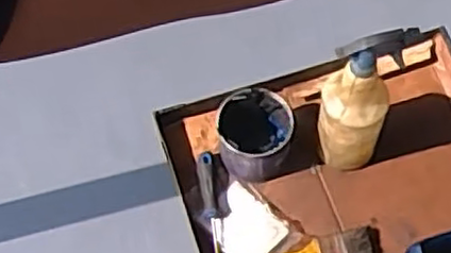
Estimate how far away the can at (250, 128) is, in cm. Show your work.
Edge pixels: (255, 86), (255, 182)
Actual size ~ 13.1 cm
Size in the image = 182 - 86 = 96 px
Focal length ~ 720 px
Depth = focal length * actual size / size in the image = 720 * 13.1 / 96 = 98.2 cm
